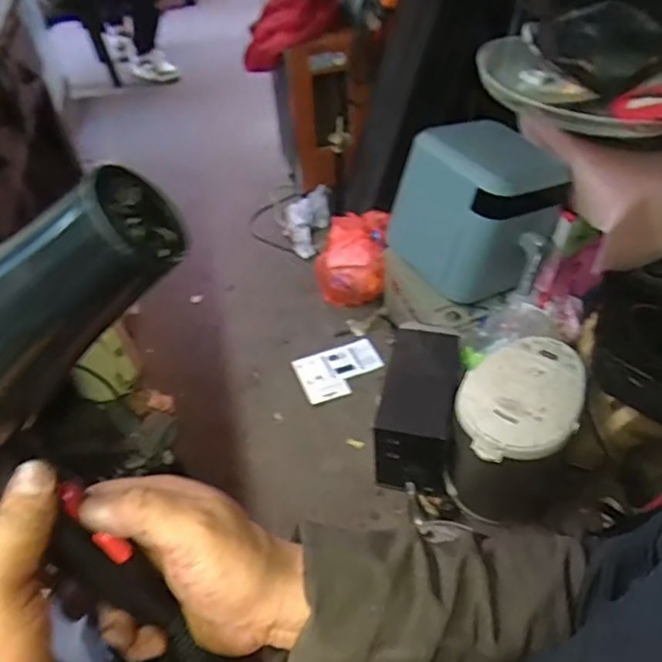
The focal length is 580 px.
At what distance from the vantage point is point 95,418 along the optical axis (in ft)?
4.448

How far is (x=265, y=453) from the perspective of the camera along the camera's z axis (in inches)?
53.02

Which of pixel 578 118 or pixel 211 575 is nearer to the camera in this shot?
pixel 211 575

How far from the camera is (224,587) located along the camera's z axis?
0.987 ft

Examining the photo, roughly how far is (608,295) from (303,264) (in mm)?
882

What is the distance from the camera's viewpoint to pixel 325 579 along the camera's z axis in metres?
0.324

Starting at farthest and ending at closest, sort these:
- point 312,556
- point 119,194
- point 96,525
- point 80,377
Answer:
point 80,377 > point 312,556 > point 96,525 > point 119,194

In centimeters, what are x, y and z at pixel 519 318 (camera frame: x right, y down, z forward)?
(41.3, -2.8, 126.9)

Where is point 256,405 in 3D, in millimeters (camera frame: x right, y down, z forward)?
(-187, 187, 1451)

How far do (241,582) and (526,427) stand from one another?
810 millimetres

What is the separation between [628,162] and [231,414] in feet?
3.584

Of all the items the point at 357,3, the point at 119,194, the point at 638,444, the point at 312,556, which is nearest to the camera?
the point at 119,194

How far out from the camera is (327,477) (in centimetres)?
132.0

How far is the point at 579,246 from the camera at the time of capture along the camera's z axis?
1370 millimetres

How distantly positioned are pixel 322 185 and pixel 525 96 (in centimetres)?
91.0

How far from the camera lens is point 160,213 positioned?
23.0cm

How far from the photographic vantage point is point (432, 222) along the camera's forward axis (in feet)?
4.299

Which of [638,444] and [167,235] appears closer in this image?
[167,235]

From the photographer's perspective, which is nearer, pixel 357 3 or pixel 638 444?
pixel 638 444

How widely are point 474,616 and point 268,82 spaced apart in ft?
8.451

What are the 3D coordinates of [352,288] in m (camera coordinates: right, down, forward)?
(0.060, -0.119, 1.643)

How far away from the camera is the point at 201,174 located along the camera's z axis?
191.4 cm

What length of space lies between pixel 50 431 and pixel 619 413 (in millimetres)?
1167
